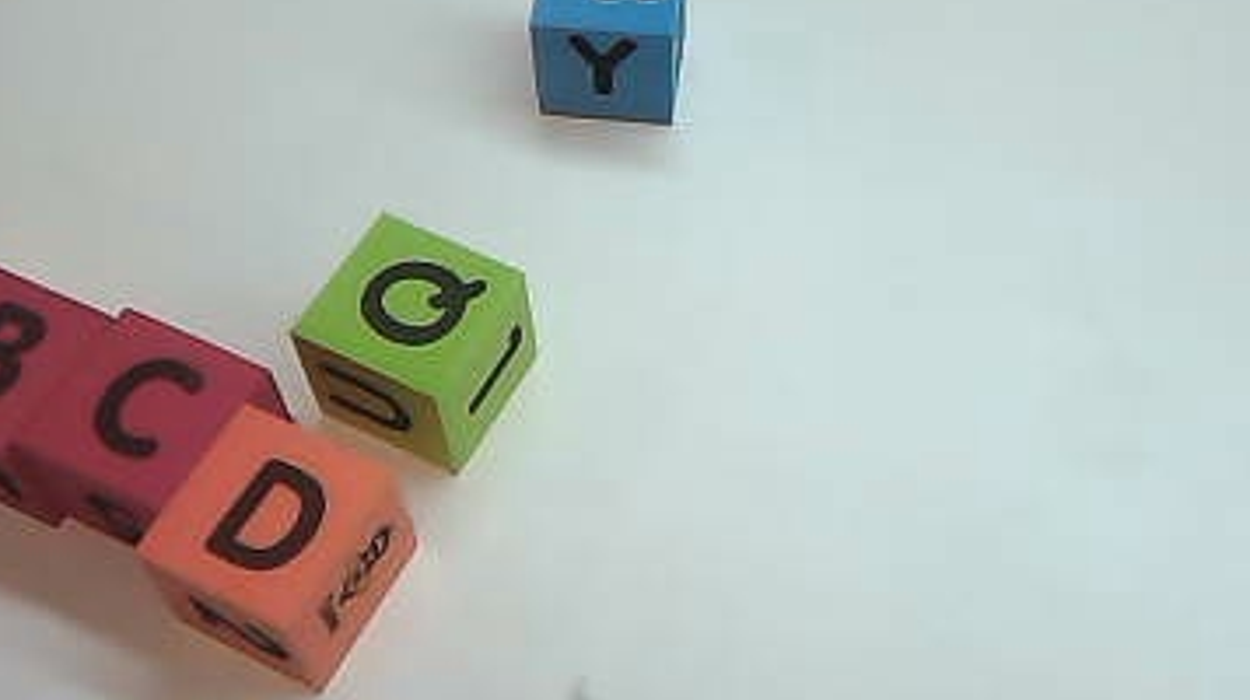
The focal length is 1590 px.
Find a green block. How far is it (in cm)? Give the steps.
Pixel: (418, 341)
Opposite edges: (321, 291), (512, 386)
Size in pixels = √((512 - 321)² + (386 - 291)²) = 213 px
True size ≈ 6.7 cm
Depth = focal length × true size / size in pixels = 1590 × 6.7 / 213 = 50.0 cm
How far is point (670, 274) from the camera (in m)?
0.551
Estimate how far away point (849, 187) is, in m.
0.575
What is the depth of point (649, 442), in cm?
51.2
